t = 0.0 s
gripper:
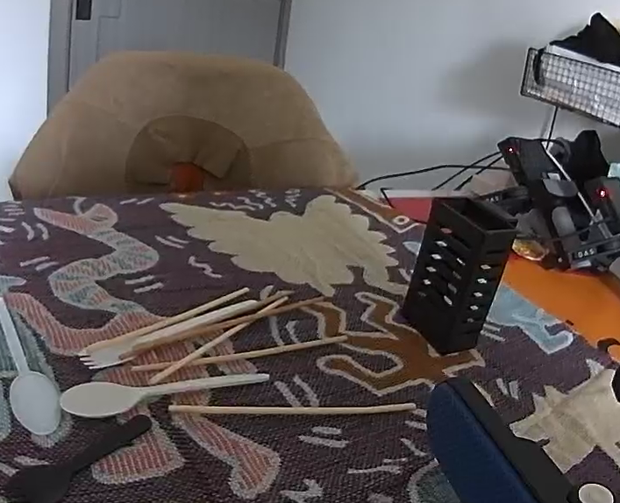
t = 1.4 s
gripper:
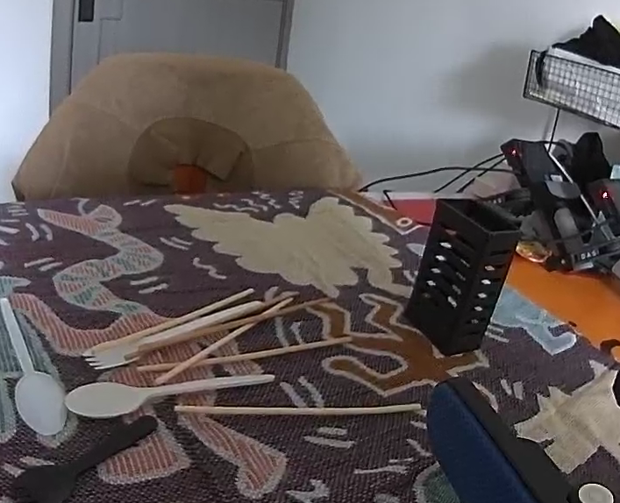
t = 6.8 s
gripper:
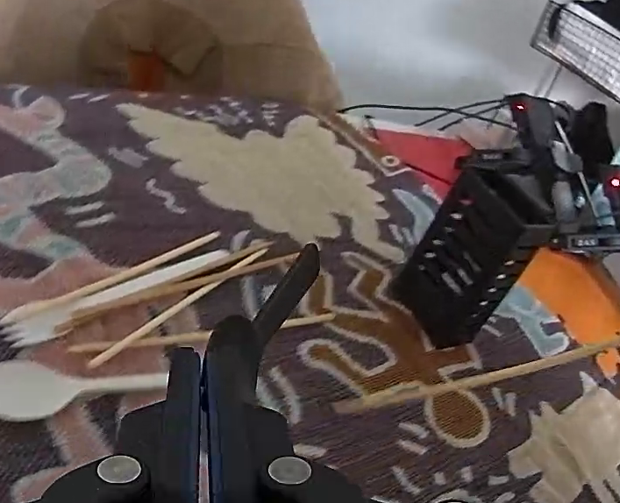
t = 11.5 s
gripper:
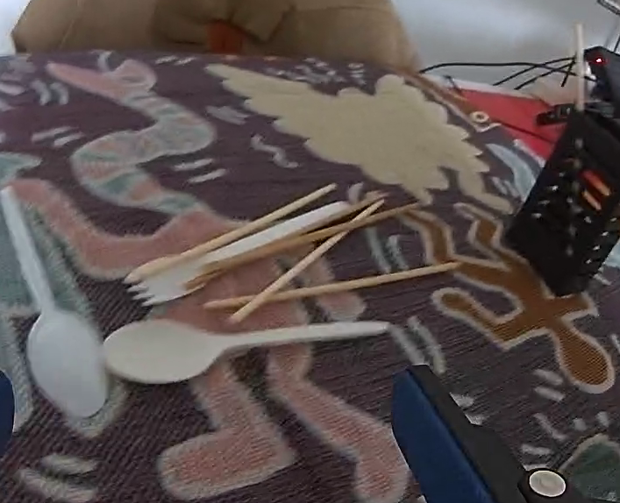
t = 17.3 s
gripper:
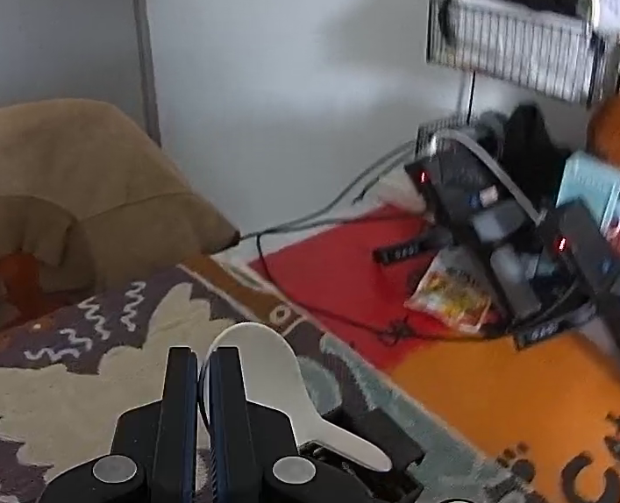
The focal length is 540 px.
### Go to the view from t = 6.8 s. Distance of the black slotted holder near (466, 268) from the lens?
about 38.3 centimeters

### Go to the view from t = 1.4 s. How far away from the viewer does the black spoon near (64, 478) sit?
about 27.1 centimeters

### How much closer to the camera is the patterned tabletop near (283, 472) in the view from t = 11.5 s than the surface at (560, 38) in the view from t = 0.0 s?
76.4 centimeters

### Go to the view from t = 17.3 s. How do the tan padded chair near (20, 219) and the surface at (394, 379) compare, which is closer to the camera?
the surface at (394, 379)

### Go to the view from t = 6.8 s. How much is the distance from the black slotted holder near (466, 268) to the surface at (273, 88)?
about 46.0 centimeters

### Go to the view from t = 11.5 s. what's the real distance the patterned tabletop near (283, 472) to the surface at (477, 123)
about 49.4 centimeters

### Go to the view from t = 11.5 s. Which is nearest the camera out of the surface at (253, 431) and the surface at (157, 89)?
the surface at (253, 431)

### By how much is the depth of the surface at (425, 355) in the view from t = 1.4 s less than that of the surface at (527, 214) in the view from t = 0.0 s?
31.3 centimeters

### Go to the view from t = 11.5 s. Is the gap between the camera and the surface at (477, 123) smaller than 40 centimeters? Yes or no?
no

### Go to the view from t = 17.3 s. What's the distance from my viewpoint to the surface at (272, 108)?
about 127.3 centimeters

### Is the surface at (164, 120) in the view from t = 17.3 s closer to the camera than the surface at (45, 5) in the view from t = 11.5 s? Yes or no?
no

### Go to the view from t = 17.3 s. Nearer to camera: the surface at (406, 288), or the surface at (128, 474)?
the surface at (128, 474)

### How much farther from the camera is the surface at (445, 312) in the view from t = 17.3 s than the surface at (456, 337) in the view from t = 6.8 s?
15.0 centimeters

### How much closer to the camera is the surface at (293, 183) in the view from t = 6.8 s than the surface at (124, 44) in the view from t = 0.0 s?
112.4 centimeters

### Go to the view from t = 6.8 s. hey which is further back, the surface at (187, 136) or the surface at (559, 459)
the surface at (187, 136)

